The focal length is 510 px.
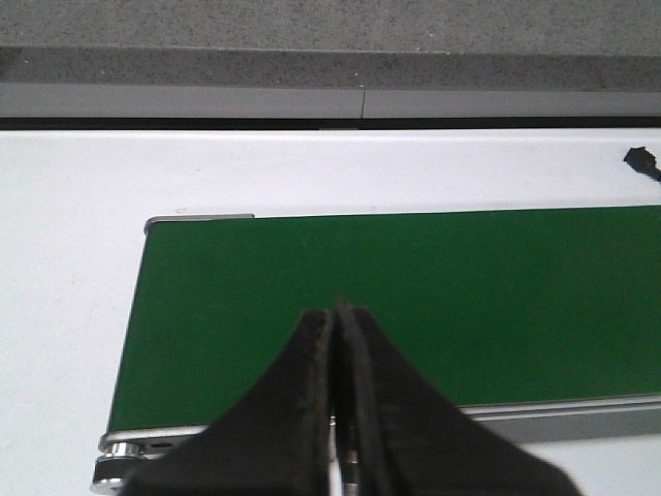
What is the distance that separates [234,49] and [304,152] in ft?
0.396

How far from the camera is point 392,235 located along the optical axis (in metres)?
0.373

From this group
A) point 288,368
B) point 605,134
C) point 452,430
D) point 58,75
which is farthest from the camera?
point 605,134

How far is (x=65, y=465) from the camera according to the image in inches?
12.81

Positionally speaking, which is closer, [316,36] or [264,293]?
[264,293]

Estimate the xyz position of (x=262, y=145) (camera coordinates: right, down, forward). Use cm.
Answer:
(-7.2, -8.4, 53.4)

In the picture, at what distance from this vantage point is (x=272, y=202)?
1.581 feet

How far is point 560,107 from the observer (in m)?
0.562

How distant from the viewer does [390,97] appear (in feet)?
1.755

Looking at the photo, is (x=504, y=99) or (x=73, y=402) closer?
(x=73, y=402)

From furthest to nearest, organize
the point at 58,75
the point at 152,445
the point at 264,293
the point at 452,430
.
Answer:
the point at 58,75, the point at 264,293, the point at 152,445, the point at 452,430

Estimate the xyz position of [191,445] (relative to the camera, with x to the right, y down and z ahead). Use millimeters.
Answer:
(-18, 28, 64)

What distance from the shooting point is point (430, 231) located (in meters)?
0.377

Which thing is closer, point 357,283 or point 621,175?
point 357,283

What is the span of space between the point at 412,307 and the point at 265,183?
0.732ft

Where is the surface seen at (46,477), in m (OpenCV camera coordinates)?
(-0.179, 0.159, 0.320)

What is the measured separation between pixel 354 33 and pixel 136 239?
284 millimetres

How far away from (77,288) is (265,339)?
189mm

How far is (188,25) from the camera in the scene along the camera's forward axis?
0.496 m

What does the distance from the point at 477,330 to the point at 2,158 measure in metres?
0.472

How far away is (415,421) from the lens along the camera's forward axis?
70mm

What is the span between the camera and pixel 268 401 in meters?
0.077

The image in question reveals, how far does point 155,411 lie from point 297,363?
22.8 centimetres
